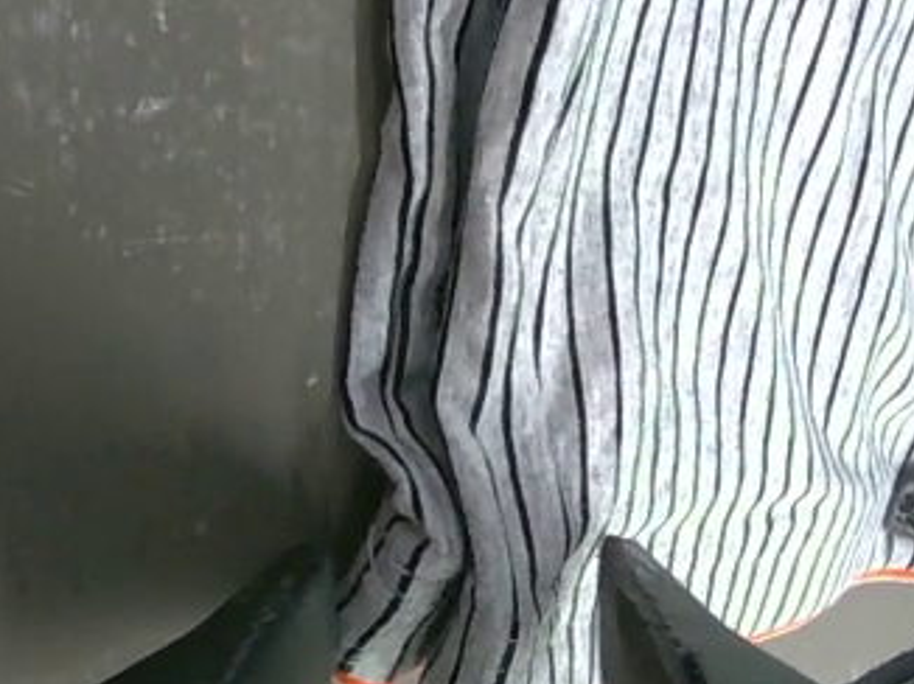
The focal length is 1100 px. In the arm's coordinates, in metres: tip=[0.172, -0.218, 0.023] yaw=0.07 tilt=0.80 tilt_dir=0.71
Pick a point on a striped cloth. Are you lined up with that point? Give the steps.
Striped cloth: at (752, 23)
Going straight down, the gripper lands at: (458, 566)
Error right in the image ≈ 0.057 m
Error up in the image ≈ 0.066 m
Image right, in the arm's axes = (cos(yaw), sin(yaw)) = (cos(0.07), sin(0.07)) = (0.998, 0.070)
Image up, in the arm's axes = (-sin(yaw), cos(yaw)) = (-0.070, 0.998)
Move = error right × image right + error up × image up = 0.057 × (0.998, 0.070) + 0.066 × (-0.070, 0.998) = (0.052, 0.070) m
Goal = tip + move = (0.172, -0.218) + (0.052, 0.070) = (0.224, -0.148) m
Distance to move = √(0.052² + 0.070²) = 0.087 m
Lined up (within 0.02 m)? 0.087 ≥ 0.02, so no
